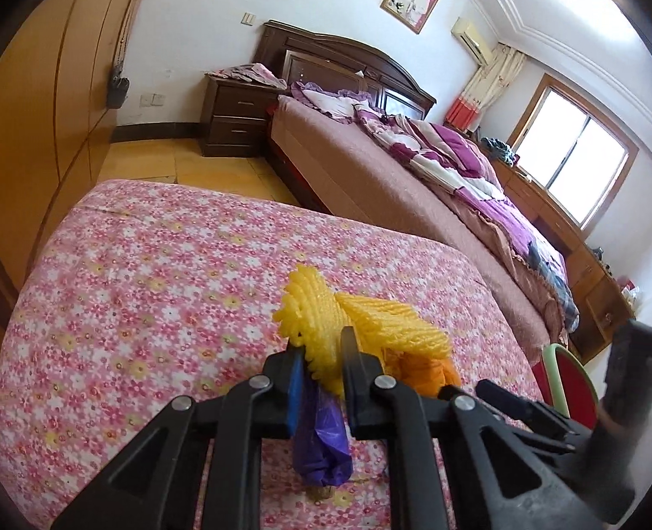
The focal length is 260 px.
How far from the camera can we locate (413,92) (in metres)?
2.19

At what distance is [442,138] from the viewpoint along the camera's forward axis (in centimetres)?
142.0

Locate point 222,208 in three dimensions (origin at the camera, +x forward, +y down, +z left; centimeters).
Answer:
(24.8, -5.8, 10.7)

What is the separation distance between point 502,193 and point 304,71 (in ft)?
5.99

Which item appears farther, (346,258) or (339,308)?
(346,258)

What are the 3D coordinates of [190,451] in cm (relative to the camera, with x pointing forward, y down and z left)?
(4.9, 5.0, 3.7)

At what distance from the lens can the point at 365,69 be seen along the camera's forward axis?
1.77 m

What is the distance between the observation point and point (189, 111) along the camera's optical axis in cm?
139.0

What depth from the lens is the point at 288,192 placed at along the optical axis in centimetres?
143.6

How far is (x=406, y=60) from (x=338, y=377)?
2.84 meters

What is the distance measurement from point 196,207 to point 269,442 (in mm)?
221

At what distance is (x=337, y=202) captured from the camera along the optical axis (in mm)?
1107

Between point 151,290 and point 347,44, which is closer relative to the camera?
point 151,290

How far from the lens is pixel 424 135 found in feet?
4.86

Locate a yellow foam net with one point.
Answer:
[371,321]

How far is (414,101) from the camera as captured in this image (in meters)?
2.31

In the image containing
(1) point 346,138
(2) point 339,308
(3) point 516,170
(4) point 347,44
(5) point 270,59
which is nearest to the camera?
(2) point 339,308

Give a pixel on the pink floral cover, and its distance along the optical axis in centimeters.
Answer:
(161,283), 16.6 centimeters

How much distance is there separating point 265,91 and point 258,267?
1.55 meters

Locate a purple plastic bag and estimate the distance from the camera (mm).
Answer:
[321, 443], 99 mm
